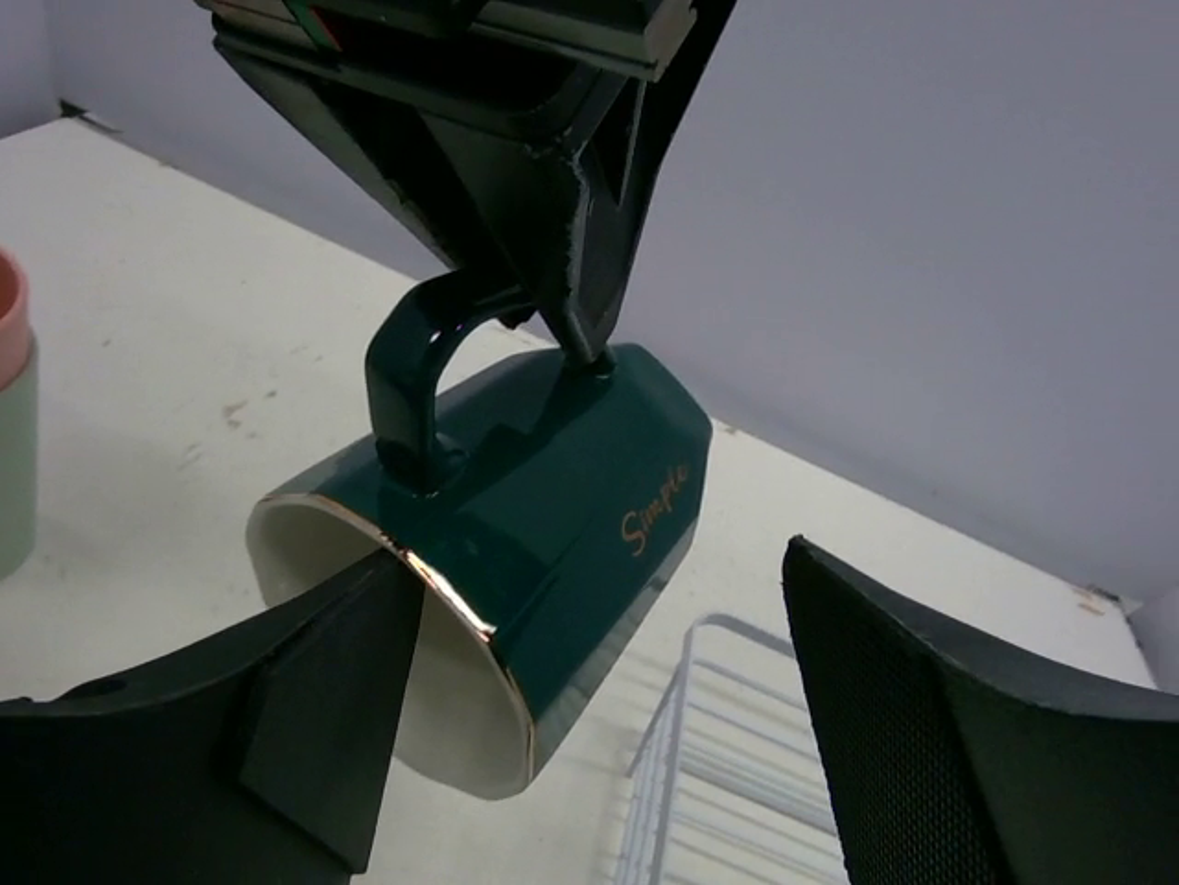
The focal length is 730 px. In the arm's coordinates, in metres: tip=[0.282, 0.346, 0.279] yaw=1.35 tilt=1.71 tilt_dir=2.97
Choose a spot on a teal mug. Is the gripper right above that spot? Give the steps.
Teal mug: pixel (555, 537)
Spot straight below the gripper: (593, 548)
Offset right in the picture ≈ -0.009 m
Offset up in the picture ≈ -0.002 m
Picture right, in the arm's axes = (cos(yaw), sin(yaw)) = (cos(1.35), sin(1.35)) = (0.219, 0.976)
Picture up, in the arm's axes = (-sin(yaw), cos(yaw)) = (-0.976, 0.219)
Move = offset right * picture right + offset up * picture up = -0.009 * (0.219, 0.976) + (-0.002) * (-0.976, 0.219) = (0.000, -0.009) m
Goal = tip + move = (0.282, 0.346) + (0.000, -0.009) = (0.282, 0.337) m
Distance to move = sqrt(0.000^2 + (-0.009)^2) = 0.009 m
Lined up (within 0.02 m)? 0.009 < 0.02, so yes
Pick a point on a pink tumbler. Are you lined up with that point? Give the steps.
Pink tumbler: pixel (8, 314)
Spot straight below the gripper: (593, 548)
Offset right in the picture ≈ -0.198 m
Offset up in the picture ≈ 0.134 m
Picture right, in the arm's axes = (cos(yaw), sin(yaw)) = (cos(1.35), sin(1.35)) = (0.219, 0.976)
Picture up, in the arm's axes = (-sin(yaw), cos(yaw)) = (-0.976, 0.219)
Move = offset right * picture right + offset up * picture up = -0.198 * (0.219, 0.976) + 0.134 * (-0.976, 0.219) = (-0.174, -0.164) m
Goal = tip + move = (0.282, 0.346) + (-0.174, -0.164) = (0.108, 0.182) m
Distance to move = sqrt((-0.174)^2 + (-0.164)^2) = 0.239 m
Lined up (within 0.02 m)? 0.239 >= 0.02, so no
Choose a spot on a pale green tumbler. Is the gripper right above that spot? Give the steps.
Pale green tumbler: pixel (15, 478)
Spot straight below the gripper: (593, 548)
Offset right in the picture ≈ -0.208 m
Offset up in the picture ≈ 0.131 m
Picture right, in the arm's axes = (cos(yaw), sin(yaw)) = (cos(1.35), sin(1.35)) = (0.219, 0.976)
Picture up, in the arm's axes = (-sin(yaw), cos(yaw)) = (-0.976, 0.219)
Move = offset right * picture right + offset up * picture up = -0.208 * (0.219, 0.976) + 0.131 * (-0.976, 0.219) = (-0.173, -0.174) m
Goal = tip + move = (0.282, 0.346) + (-0.173, -0.174) = (0.109, 0.172) m
Distance to move = sqrt((-0.173)^2 + (-0.174)^2) = 0.245 m
Lined up (within 0.02 m)? 0.245 >= 0.02, so no
